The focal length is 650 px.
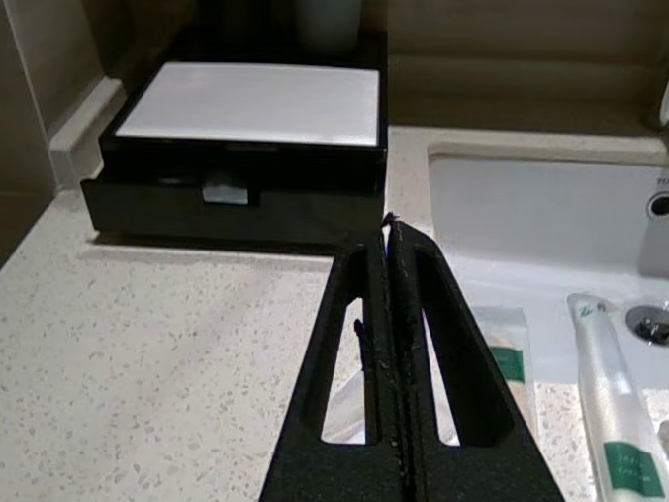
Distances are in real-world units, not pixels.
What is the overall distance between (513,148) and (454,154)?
0.058m

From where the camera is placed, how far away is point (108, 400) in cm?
36.9

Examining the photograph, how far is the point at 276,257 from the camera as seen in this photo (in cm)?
48.8

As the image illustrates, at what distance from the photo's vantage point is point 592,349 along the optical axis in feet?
1.286

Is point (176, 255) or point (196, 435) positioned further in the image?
point (176, 255)

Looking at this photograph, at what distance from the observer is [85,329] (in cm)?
41.6

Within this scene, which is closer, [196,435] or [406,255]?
[406,255]

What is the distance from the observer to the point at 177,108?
53.2 centimetres

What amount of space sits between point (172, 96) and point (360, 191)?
198 millimetres

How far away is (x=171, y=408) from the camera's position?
0.365 m

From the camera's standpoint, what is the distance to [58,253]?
0.484 meters

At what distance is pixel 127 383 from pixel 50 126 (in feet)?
0.870

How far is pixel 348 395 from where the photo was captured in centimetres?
37.0

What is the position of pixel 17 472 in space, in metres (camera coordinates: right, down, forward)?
(-0.166, 0.116, 0.330)

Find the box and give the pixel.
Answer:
(248, 107)

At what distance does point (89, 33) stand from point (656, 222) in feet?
1.931

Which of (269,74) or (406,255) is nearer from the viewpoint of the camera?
(406,255)

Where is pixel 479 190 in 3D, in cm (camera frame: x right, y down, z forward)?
(14.3, -5.9, 64.7)
